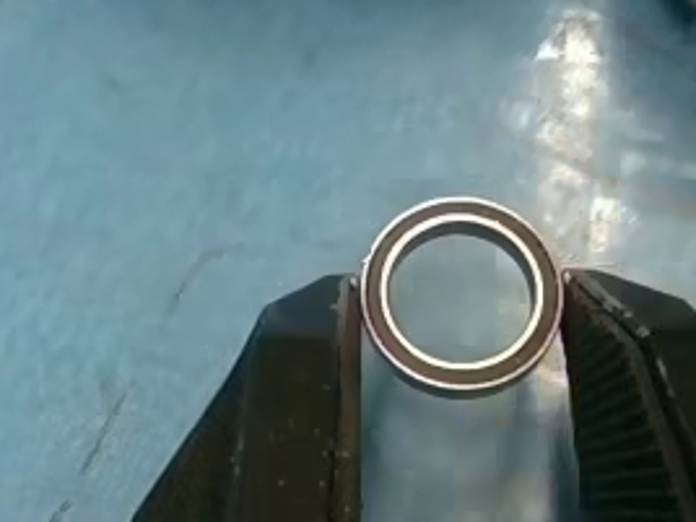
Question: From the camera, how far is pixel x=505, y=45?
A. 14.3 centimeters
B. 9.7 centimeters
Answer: A. 14.3 centimeters

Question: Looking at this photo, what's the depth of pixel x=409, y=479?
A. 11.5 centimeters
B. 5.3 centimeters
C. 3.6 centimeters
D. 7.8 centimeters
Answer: A. 11.5 centimeters

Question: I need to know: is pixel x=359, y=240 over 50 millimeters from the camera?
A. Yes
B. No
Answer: A. Yes

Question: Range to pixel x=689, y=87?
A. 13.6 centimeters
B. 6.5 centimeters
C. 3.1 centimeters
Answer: A. 13.6 centimeters

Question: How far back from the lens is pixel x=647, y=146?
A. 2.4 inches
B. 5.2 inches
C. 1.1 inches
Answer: B. 5.2 inches

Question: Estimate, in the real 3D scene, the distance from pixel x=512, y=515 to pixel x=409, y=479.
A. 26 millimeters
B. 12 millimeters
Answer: B. 12 millimeters

